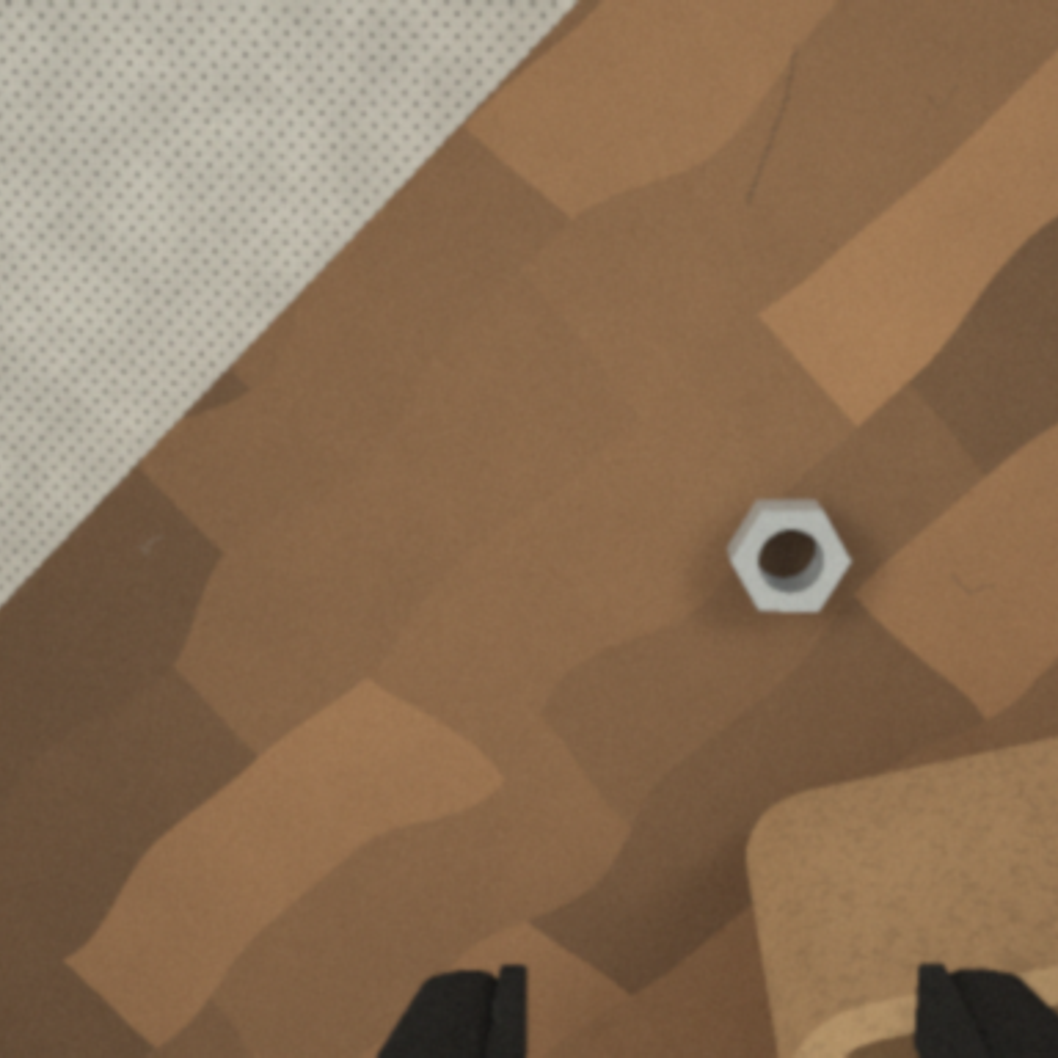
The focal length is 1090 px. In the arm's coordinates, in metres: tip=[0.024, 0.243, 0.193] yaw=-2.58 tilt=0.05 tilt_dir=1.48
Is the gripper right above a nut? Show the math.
Nut: pixel (808, 579)
Spot straight below the gripper: (681, 608)
Offset right in the image ≈ 0.024 m
Offset up in the image ≈ 0.008 m
Image right, in the arm's axes = (cos(yaw), sin(yaw)) = (cos(-2.58), sin(-2.58)) = (-0.846, -0.533)
Image up, in the arm's axes = (-sin(yaw), cos(yaw)) = (0.533, -0.846)
Move = offset right × image right + offset up × image up = 0.024 × (-0.846, -0.533) + 0.008 × (0.533, -0.846) = (-0.016, -0.020) m
Target = tip + move = (0.024, 0.243) + (-0.016, -0.020) = (0.008, 0.223) m
Distance to move = √((-0.016)² + (-0.020)²) = 0.026 m
Lined up (within 0.02 m)? 0.026 ≥ 0.02, so no
